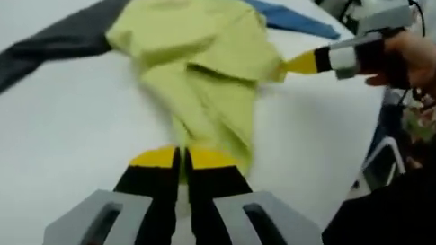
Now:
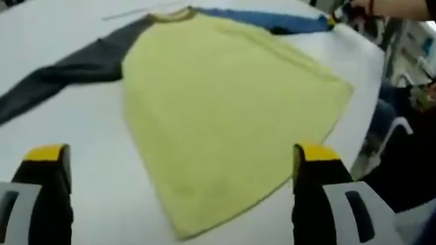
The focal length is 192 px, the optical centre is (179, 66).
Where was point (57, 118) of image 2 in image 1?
[23, 102]
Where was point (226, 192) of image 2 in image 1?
hidden
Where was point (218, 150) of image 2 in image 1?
hidden
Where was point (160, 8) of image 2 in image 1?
out of view
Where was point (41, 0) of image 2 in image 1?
out of view
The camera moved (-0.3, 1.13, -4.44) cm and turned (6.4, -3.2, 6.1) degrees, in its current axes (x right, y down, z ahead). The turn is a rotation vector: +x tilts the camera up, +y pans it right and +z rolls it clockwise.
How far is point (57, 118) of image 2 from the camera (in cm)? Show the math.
Same point in image 1: (23, 102)
Lens distortion: too large to triangulate
Depth by eye ≈ 22.3 cm
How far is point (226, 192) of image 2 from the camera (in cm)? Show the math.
Same point in image 1: hidden, so can't triangulate
Depth by eye ≈ 15.5 cm
